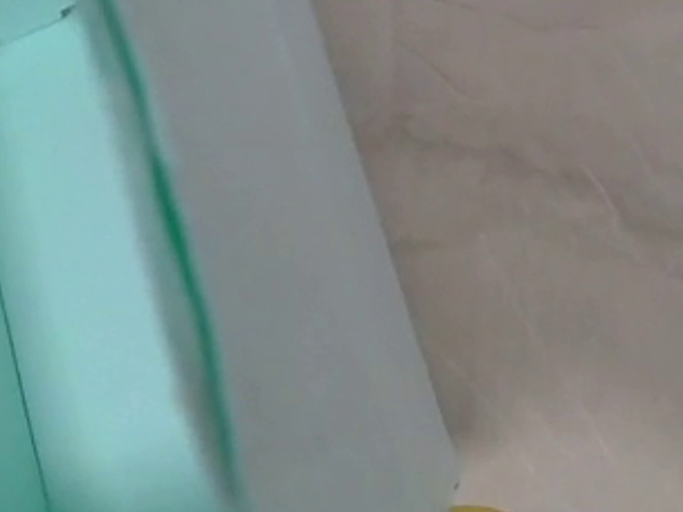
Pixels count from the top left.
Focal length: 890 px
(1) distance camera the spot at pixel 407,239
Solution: Roughly 9.0 inches.
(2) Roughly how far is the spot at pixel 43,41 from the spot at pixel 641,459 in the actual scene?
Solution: Roughly 7.4 inches.
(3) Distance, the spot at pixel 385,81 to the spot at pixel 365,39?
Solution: Roughly 0.5 inches.
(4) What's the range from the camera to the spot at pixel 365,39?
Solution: Roughly 9.5 inches.
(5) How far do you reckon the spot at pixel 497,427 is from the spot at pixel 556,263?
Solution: Roughly 1.7 inches.
